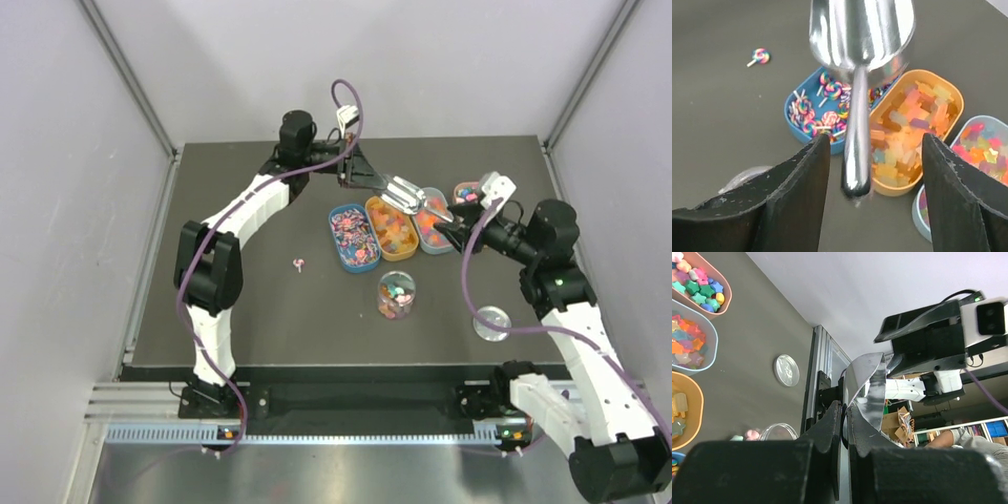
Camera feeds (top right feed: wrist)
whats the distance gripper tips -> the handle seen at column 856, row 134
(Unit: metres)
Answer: About 0.028 m.
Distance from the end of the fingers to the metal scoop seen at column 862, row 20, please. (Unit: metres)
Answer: 0.074 m, roughly.
